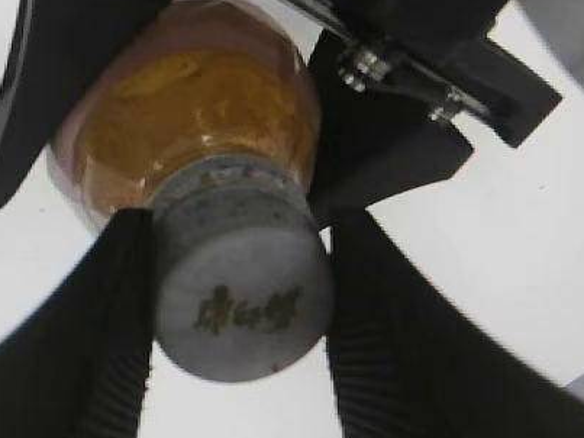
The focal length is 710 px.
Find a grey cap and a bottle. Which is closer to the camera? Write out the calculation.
Grey cap: at (245, 292), depth ≈ 10.3 cm
Bottle: at (194, 131), depth ≈ 12.8 cm
Comparison: 10.3 < 12.8
Closer: grey cap
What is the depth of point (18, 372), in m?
0.075
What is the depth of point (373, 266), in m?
0.097
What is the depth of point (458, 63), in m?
0.147
